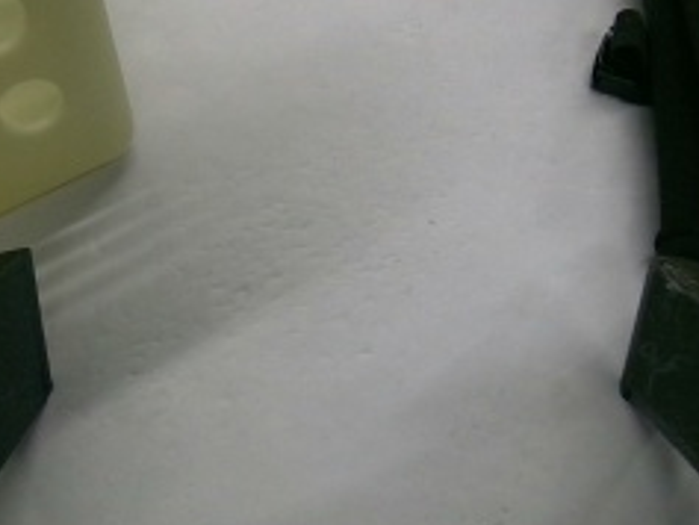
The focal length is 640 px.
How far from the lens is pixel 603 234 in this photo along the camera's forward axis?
0.376 feet

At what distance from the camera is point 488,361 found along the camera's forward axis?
10.1cm

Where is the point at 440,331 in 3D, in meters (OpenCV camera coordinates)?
(0.014, 0.011, 0.103)

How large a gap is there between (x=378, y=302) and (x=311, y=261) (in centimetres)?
1.3

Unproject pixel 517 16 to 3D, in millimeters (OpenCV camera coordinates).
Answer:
(34, -51, 138)

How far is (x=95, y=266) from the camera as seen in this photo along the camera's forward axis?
0.336 feet

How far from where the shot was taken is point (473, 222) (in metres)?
0.113

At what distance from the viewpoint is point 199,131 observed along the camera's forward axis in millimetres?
117

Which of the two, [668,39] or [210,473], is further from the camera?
[668,39]

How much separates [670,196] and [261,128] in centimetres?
7.1

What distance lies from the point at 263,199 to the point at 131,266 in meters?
0.025

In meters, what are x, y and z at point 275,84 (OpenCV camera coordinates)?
(-0.014, -0.034, 0.123)

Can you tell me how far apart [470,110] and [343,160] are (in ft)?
0.089

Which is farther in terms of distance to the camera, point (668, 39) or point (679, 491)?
point (668, 39)

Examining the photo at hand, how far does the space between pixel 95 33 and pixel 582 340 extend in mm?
87

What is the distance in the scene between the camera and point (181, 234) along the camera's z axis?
0.349 feet

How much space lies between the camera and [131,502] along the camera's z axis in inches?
3.40

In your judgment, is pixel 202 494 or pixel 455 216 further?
pixel 455 216

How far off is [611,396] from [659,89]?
5.7 centimetres

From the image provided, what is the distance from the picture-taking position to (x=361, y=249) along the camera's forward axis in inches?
4.27

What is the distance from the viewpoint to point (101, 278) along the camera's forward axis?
0.333 feet
